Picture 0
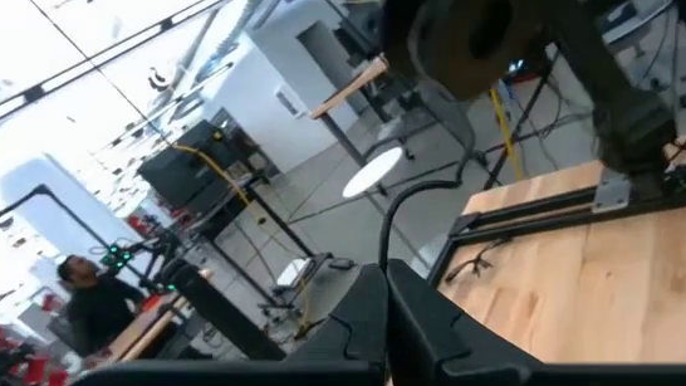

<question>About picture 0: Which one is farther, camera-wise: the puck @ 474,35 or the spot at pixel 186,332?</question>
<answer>The spot at pixel 186,332 is farther.</answer>
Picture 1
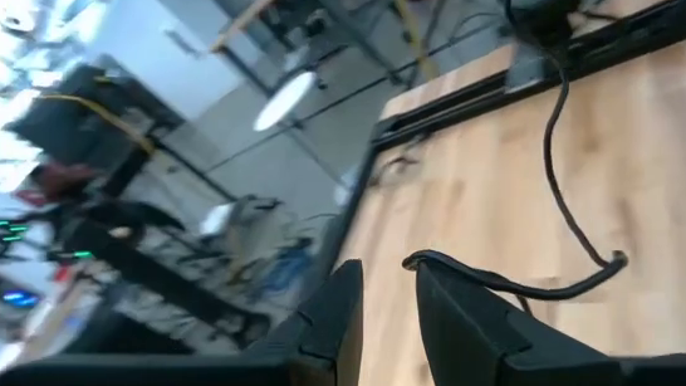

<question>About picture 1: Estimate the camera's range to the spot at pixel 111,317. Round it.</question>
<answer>Around 2.3 metres.</answer>
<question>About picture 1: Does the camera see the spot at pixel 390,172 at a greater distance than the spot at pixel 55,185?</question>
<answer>Nope</answer>
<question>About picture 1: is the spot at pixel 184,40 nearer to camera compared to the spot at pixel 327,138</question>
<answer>Nope</answer>
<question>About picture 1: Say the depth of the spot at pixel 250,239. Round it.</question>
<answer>Looks like 2.8 metres.</answer>
